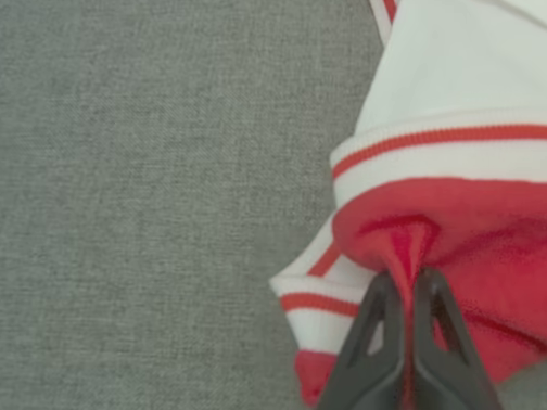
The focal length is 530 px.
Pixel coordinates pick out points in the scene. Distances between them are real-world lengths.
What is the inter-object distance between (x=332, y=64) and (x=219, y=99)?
0.122ft

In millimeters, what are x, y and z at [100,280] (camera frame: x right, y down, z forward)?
(-48, 22, 161)

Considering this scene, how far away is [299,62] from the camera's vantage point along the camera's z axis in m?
0.18

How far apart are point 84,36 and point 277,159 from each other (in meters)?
0.09

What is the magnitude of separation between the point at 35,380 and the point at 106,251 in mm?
39

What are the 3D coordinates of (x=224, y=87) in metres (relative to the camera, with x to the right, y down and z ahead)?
(-0.015, -0.037, 0.180)

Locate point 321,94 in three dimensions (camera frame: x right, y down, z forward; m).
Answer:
(0.015, -0.034, 0.169)

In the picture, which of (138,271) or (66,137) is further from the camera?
(66,137)

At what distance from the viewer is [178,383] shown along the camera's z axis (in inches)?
5.69

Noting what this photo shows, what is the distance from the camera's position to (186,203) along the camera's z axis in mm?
165

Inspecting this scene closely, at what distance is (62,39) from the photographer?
20.9 cm

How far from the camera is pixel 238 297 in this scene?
149 mm

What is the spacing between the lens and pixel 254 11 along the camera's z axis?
19.3cm

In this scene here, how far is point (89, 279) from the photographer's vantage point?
0.16m

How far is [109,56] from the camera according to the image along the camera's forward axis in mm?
199

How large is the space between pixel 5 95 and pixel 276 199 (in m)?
0.10

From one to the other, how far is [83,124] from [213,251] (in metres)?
0.07

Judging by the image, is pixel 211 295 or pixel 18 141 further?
pixel 18 141

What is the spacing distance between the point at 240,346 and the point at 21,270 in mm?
70

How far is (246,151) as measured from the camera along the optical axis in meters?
0.17
